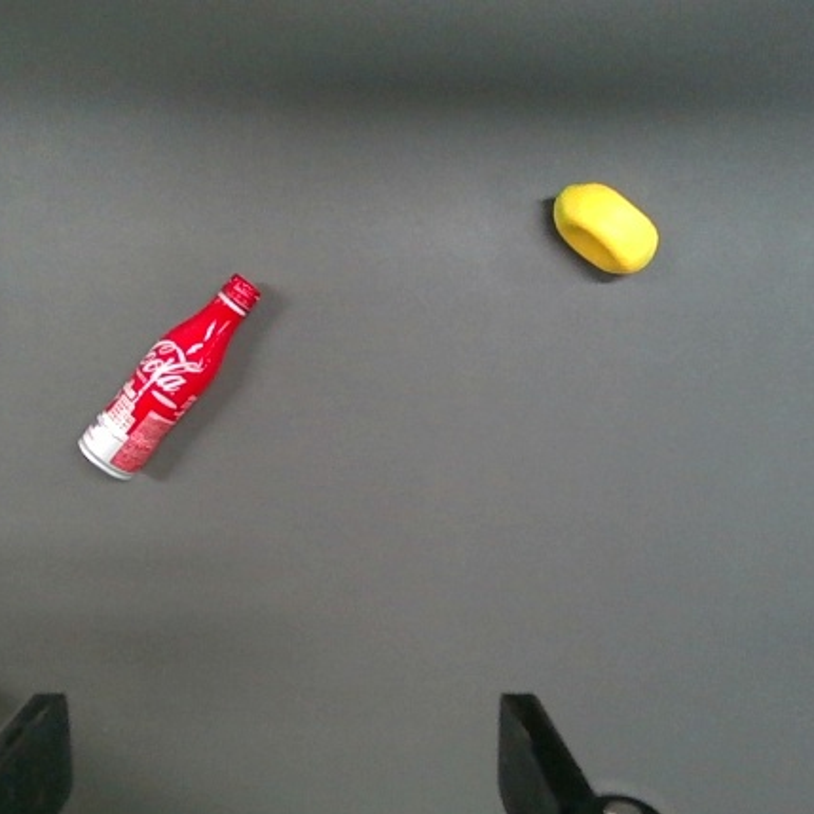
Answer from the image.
How much jaw opening does the bottle located at <181, 365> require?
1) 3.1 centimeters
2) 5.1 centimeters
2
How far is the bottle located at <181, 365> from me, looking through this camera?
1) 55.9 centimeters
2) 26.1 centimeters
1
The bottle located at <181, 365> length?
1) 9.0 centimeters
2) 18.4 centimeters
2
